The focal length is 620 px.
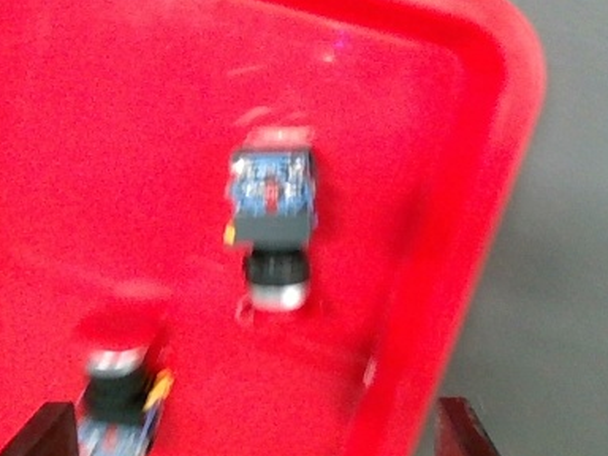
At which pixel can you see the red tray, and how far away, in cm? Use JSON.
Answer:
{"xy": [452, 122], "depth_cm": 25.6}

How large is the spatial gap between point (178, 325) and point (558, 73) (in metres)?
0.204

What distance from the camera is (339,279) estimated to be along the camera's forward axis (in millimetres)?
284

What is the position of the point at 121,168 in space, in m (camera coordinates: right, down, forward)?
(-0.082, -0.027, 0.275)

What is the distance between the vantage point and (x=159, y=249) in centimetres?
28.6

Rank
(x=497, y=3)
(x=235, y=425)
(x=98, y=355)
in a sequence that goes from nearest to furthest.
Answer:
(x=497, y=3)
(x=98, y=355)
(x=235, y=425)

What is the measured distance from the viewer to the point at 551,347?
0.946 feet

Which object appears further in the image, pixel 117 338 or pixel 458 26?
pixel 117 338

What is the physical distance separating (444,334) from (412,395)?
0.032 meters

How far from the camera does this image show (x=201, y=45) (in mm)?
255

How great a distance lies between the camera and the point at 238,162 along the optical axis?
0.258 metres

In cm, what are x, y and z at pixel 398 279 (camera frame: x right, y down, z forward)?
(4.3, 2.3, 28.1)

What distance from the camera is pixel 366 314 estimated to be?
288mm

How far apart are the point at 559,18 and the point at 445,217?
0.302 feet

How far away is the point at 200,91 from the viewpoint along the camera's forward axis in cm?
26.1

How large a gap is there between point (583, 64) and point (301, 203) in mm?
128

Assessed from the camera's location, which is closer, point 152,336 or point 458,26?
point 458,26

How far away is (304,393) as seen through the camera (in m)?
0.304
